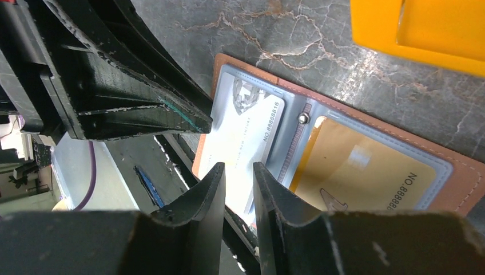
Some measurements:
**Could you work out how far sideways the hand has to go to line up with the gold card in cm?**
5.8 to the right

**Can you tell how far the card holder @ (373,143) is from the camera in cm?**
11.6

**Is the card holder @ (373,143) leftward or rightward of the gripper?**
right

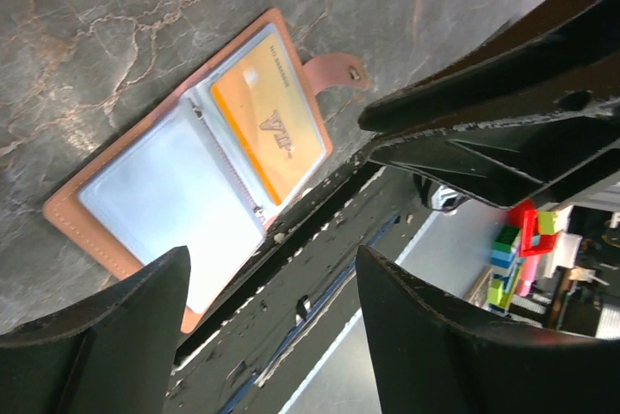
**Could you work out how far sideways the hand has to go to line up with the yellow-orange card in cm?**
0.9 to the left

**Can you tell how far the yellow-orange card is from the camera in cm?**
20.3

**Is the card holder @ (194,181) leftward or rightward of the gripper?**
left

